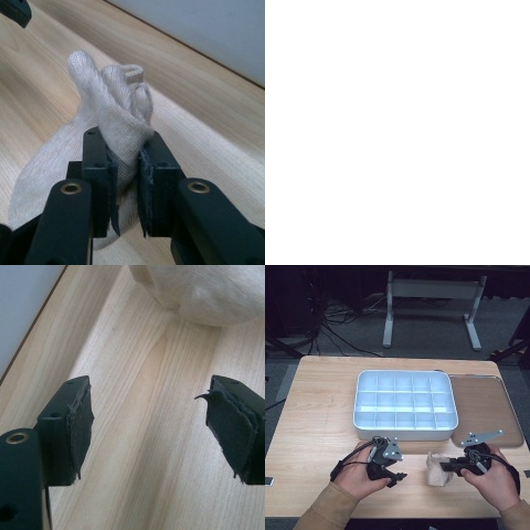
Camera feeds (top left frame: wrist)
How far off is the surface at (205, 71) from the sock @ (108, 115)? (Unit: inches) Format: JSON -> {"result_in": 5.5}
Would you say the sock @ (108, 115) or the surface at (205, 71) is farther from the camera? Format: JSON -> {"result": "surface at (205, 71)"}
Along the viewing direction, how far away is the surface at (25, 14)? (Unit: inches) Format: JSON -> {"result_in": 6.4}
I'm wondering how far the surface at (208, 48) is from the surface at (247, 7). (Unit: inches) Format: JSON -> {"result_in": 2.1}
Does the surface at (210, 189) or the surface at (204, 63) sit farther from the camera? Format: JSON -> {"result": "surface at (204, 63)"}
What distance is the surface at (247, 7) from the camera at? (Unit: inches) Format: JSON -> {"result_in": 5.5}
